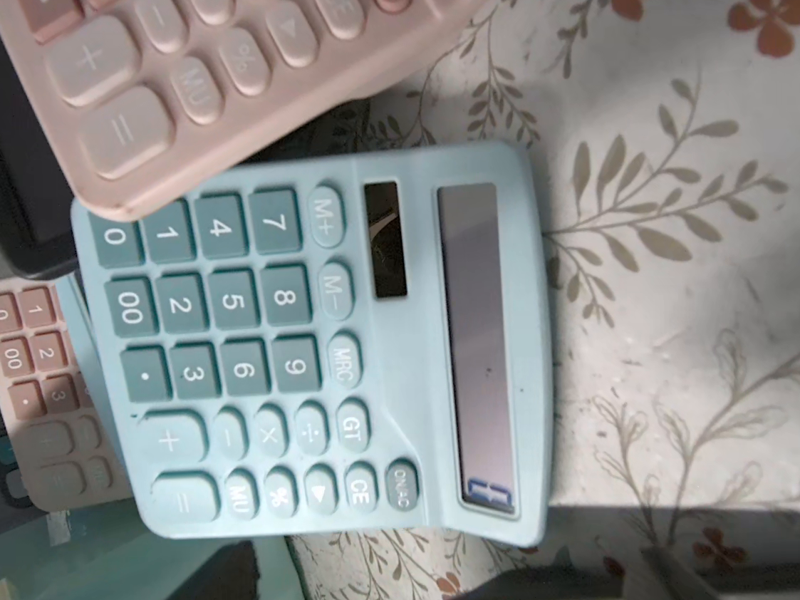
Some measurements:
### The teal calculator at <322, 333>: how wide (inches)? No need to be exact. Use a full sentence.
In reality, the teal calculator at <322, 333> is 6 inches wide.

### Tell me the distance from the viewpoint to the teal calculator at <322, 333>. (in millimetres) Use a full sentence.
From where the picture was taken, the teal calculator at <322, 333> is about 154 millimetres away.

